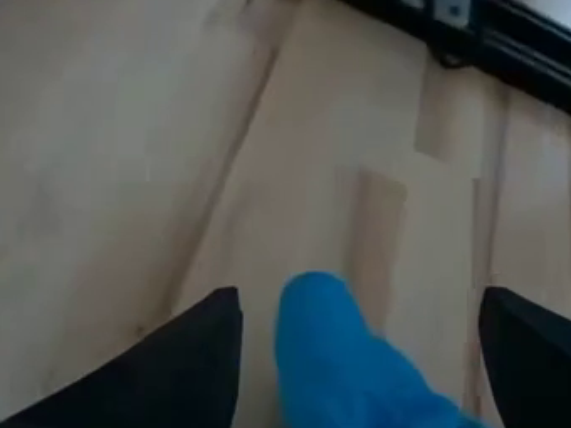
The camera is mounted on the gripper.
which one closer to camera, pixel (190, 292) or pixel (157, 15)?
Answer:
Pixel (190, 292)
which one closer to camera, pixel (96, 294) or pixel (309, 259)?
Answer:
Pixel (96, 294)
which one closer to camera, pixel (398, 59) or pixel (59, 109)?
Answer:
Pixel (59, 109)
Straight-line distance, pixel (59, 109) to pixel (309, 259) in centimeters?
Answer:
14.2 cm
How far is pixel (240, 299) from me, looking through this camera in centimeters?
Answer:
24.5 cm
